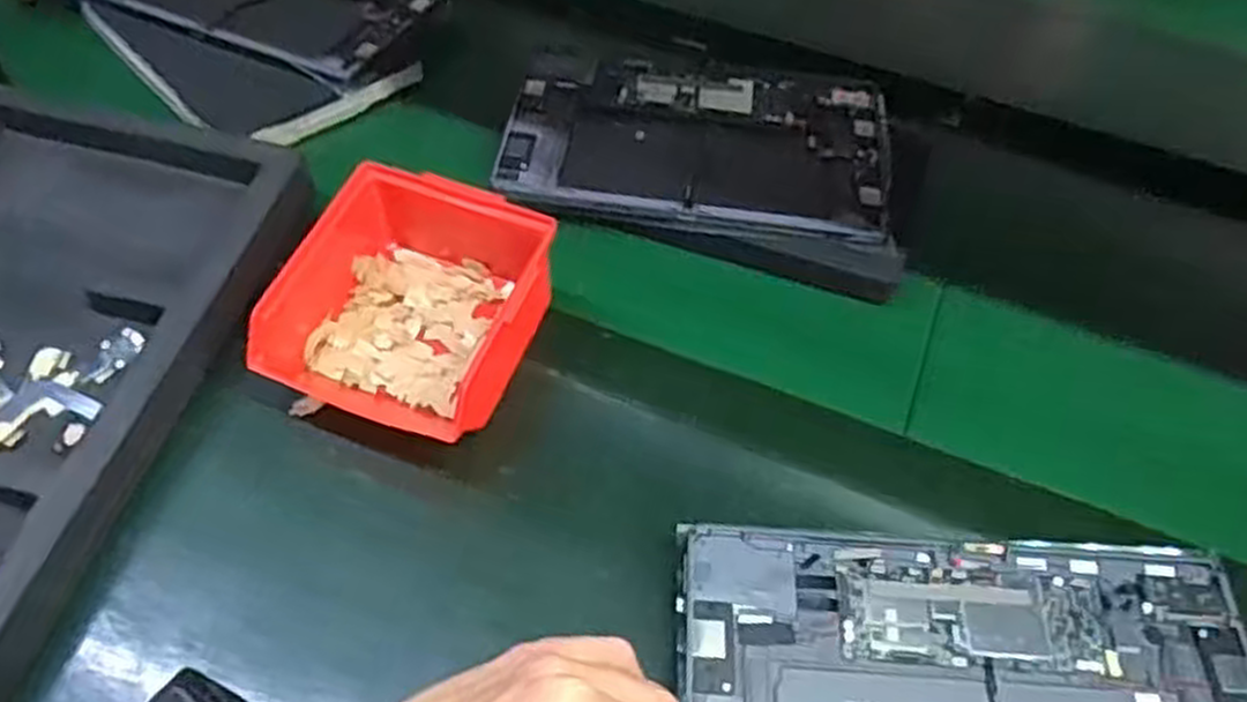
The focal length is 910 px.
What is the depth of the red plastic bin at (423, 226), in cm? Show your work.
Edges: (289, 257), (524, 356)
Physical span ≈ 14.1 cm
Span in pixels = √((524 − 289)² + (356 − 257)²) = 255 px
Distance from the camera = focal length × physical span / span in pixels = 910 × 14.1 / 255 = 50.3 cm
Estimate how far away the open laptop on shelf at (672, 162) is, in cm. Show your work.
Edges: (500, 142), (903, 256)
Physical span ≈ 29.2 cm
Span in pixels = √((903 − 500)² + (256 − 142)²) = 419 px
Distance from the camera = focal length × physical span / span in pixels = 910 × 29.2 / 419 = 63.4 cm
